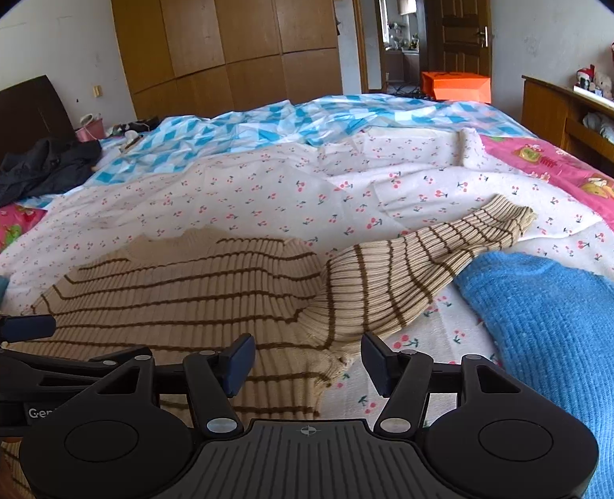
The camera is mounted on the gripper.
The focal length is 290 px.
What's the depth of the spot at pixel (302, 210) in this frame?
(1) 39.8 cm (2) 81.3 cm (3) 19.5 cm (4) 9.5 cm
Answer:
1
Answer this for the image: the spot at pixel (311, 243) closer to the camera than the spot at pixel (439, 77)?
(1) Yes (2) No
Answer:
1
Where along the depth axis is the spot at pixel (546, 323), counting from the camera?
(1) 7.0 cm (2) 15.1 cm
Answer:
2
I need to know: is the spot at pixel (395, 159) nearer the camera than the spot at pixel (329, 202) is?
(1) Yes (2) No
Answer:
2
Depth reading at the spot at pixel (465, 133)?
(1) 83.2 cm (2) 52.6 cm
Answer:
2
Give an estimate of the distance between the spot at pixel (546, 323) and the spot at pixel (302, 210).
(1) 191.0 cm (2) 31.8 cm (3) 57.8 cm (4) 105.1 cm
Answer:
2
